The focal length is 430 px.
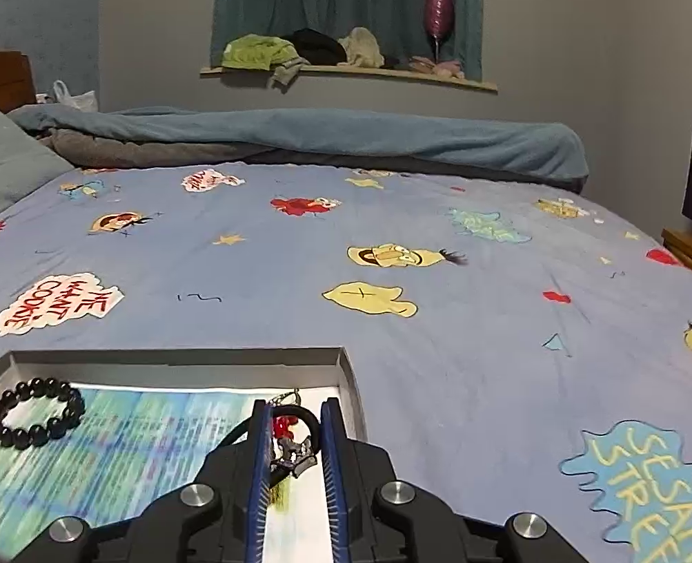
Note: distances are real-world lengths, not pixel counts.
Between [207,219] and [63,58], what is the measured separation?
181.5 cm

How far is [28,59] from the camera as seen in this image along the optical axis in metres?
1.299

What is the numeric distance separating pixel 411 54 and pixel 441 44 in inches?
8.50

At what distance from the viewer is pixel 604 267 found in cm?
57.1

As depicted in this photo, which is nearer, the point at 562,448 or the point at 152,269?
the point at 562,448

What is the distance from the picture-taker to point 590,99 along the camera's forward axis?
2.060m

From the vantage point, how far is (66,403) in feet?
0.870

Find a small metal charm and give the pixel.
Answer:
[291, 457]

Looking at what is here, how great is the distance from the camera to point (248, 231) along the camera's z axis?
644 millimetres

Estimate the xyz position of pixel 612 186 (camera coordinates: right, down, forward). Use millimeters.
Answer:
(1495, -541, 1990)

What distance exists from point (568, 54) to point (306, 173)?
197.9 centimetres

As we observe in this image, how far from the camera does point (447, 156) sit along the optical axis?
1.106m

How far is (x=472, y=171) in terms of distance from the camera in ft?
3.651

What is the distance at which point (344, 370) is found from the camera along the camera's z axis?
0.953ft

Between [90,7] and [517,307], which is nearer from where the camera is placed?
[517,307]

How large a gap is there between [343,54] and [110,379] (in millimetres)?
2333

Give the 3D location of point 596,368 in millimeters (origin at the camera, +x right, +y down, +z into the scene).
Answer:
(235, 75, 339)

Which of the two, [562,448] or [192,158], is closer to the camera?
[562,448]
